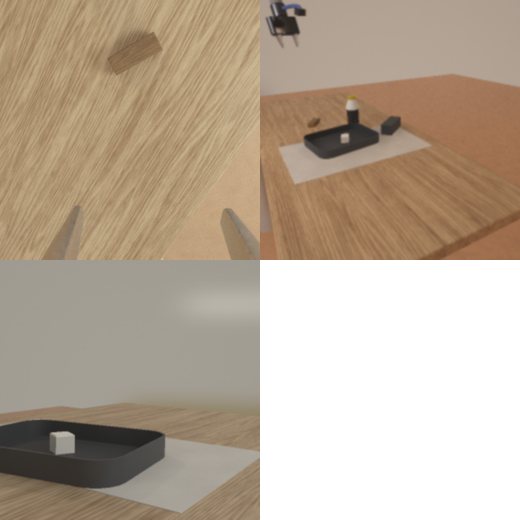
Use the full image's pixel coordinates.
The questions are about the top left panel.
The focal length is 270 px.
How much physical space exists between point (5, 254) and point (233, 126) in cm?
45.6

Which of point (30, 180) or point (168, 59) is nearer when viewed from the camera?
point (168, 59)

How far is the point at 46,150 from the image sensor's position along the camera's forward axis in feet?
1.447

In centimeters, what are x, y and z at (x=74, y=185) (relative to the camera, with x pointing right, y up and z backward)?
(-9.2, -9.2, -45.7)

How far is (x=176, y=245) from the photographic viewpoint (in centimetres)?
135.6

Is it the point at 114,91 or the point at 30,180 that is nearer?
the point at 114,91

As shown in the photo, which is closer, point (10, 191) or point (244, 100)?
point (244, 100)

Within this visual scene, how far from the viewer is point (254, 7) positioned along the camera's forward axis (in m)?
0.380

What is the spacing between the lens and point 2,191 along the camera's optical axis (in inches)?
18.19

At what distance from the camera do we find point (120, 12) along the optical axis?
38.5cm

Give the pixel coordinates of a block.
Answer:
(135, 53)

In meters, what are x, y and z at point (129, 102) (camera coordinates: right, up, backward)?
(0.000, 0.042, -0.418)

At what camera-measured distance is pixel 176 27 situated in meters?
0.389

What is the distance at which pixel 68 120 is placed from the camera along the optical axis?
428mm

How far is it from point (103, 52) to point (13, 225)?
1.100 ft

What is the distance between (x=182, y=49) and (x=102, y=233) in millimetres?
334

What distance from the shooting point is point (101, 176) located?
1.481 ft

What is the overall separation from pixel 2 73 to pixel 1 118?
70 millimetres
